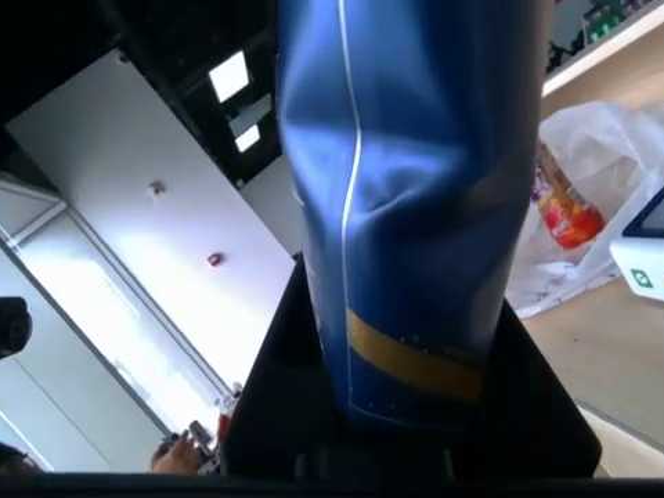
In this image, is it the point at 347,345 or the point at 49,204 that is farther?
the point at 49,204

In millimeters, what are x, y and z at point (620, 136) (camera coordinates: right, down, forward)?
(352, -137, 535)

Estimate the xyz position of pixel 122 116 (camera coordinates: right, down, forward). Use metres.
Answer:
(-1.480, -0.935, 3.267)

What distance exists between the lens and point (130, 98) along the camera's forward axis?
3294mm

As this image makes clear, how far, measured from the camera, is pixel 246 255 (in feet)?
10.991

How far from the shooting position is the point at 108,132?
10.637 ft

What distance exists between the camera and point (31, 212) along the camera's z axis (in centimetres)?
292.2

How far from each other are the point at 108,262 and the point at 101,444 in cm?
128.1

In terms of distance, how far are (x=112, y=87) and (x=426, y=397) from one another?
3.784 m

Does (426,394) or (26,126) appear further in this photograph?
(26,126)

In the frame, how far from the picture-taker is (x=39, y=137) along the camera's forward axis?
3.194m

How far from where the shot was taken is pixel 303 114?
0.172 feet

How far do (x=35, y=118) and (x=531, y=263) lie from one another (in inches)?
143.15

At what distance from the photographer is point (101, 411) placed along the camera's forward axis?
2.305 meters

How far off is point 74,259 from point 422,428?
3531mm

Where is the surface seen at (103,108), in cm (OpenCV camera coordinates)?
(-161.2, -99.1, 325.9)

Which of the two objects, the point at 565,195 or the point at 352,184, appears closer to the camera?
the point at 352,184

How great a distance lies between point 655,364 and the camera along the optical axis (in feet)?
1.041

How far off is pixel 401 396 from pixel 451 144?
0.120ft

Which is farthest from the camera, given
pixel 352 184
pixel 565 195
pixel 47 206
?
pixel 47 206

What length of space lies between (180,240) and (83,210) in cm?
67.0

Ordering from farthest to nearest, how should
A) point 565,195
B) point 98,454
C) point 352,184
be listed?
point 98,454 > point 565,195 > point 352,184

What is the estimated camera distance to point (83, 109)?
10.644ft
